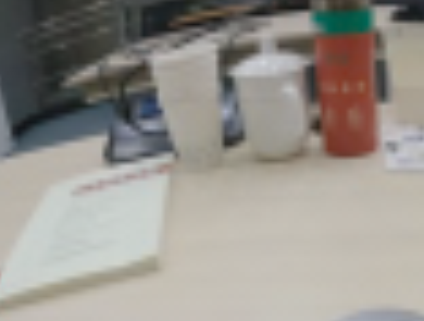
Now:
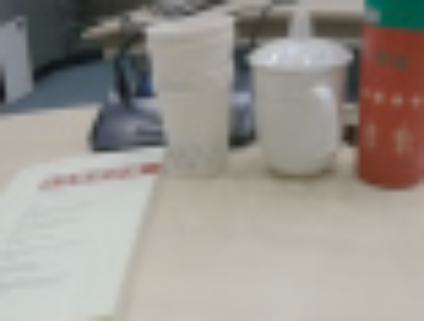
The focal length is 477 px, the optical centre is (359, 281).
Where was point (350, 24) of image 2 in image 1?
[307, 42]
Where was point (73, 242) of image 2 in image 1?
[113, 221]
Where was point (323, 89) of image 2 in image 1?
[290, 88]
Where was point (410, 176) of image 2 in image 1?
[365, 145]
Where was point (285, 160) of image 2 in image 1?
[268, 146]
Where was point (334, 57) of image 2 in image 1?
[295, 64]
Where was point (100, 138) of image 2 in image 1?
[115, 153]
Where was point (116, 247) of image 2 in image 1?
[150, 218]
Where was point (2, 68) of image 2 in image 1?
out of view
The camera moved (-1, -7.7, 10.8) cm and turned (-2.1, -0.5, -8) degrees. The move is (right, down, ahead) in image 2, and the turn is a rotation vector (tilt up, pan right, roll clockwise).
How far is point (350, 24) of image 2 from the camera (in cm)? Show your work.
Same point in image 1: (307, 42)
Lens distortion: too large to triangulate
Depth by eye ~ 136.0 cm
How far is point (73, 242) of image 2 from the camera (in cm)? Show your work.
Same point in image 1: (113, 221)
Lens distortion: too large to triangulate
Depth by eye ~ 31.3 cm
